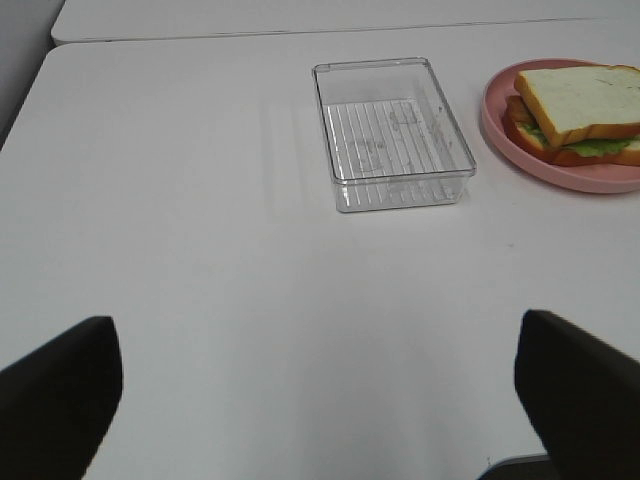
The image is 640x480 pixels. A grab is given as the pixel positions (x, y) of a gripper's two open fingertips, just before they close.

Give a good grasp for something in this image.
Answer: [[417, 131], [464, 127]]

